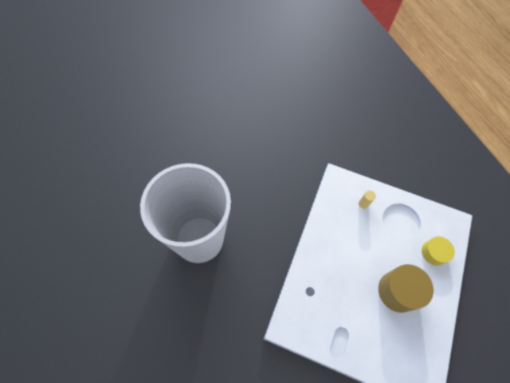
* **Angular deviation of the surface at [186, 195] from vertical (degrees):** 6
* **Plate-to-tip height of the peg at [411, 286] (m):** 0.029
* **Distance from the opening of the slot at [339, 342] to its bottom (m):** 0.004
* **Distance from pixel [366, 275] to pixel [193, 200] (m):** 0.176
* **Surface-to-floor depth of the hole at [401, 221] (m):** 0.005
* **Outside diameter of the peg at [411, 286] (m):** 0.037
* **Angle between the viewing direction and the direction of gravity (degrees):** 25
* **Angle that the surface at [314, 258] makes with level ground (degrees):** 0
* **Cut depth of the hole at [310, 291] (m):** 0.010
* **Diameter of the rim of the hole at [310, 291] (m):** 0.009
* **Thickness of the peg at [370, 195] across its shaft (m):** 0.011
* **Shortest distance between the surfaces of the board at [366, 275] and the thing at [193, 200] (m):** 0.068
